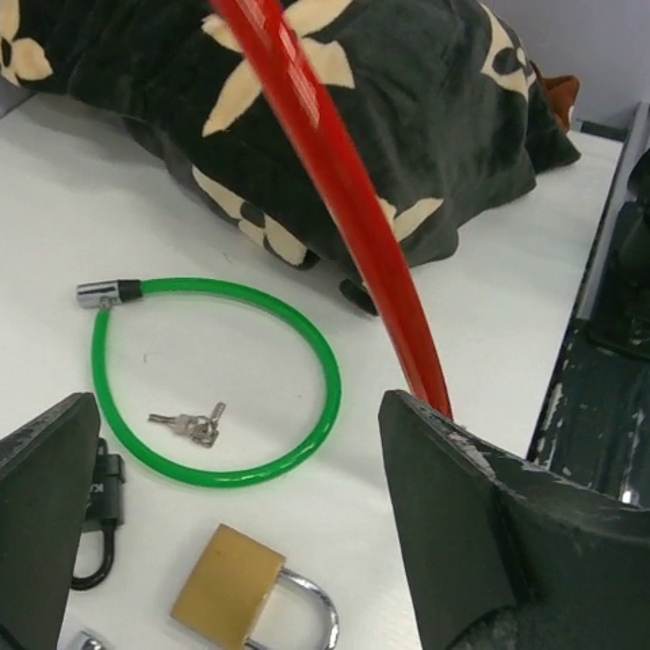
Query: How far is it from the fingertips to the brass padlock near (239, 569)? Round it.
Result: approx 27 centimetres
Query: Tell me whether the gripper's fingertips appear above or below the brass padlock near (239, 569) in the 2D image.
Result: above
